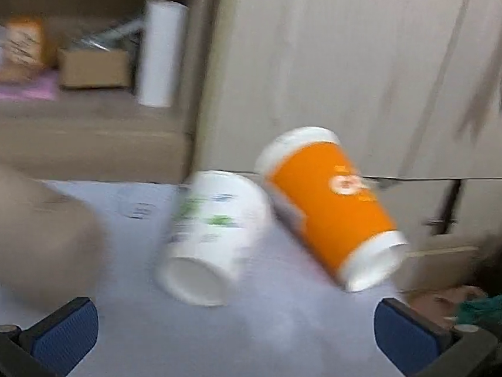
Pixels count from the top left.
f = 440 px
breadth of the orange cup at (316, 188):
0.07 m
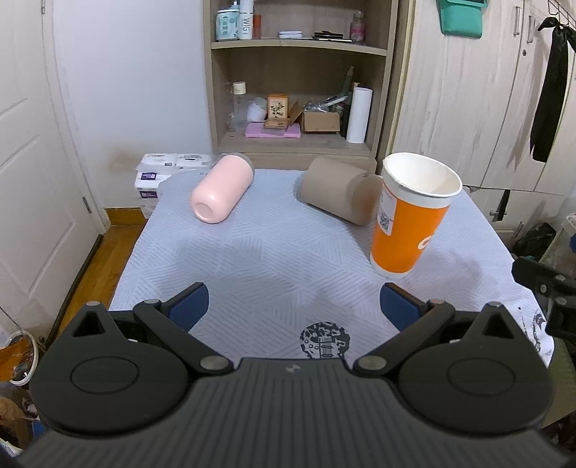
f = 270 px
breadth of the pink cup at (215, 197):
0.06 m
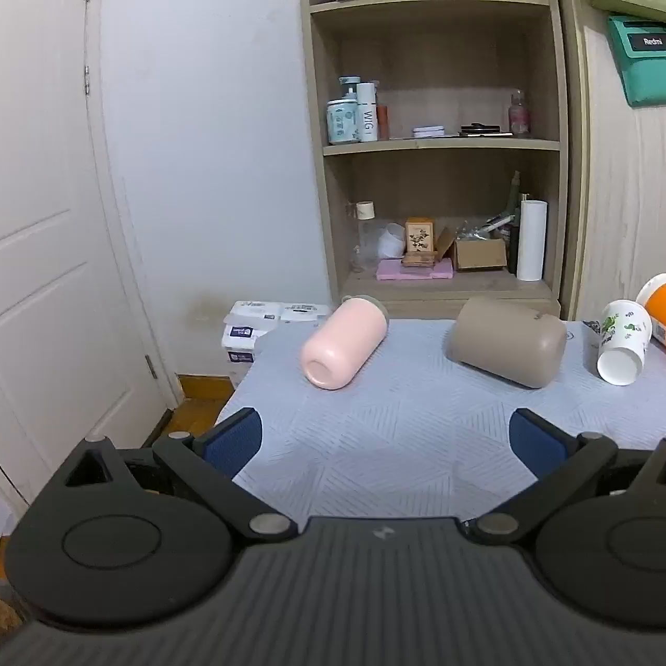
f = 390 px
breadth of the taupe cup at (513, 341):
0.07 m
